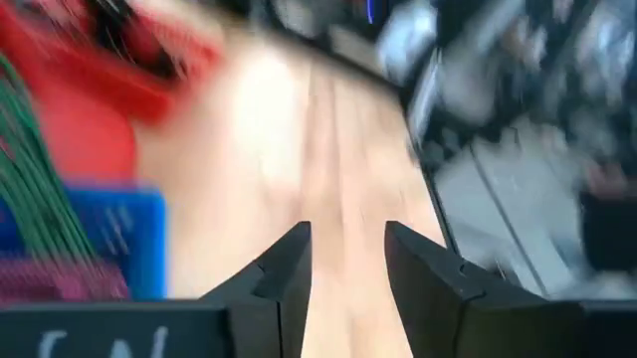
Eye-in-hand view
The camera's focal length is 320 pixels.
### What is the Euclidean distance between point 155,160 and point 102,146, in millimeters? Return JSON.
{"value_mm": 52}

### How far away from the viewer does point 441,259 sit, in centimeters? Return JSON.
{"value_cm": 7.7}

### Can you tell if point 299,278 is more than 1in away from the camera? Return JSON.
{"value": true}

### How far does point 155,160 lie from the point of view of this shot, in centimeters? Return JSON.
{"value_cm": 28.0}

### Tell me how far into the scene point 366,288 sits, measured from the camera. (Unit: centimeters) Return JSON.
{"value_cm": 29.2}

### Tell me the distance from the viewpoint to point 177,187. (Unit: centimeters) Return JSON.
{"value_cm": 27.2}

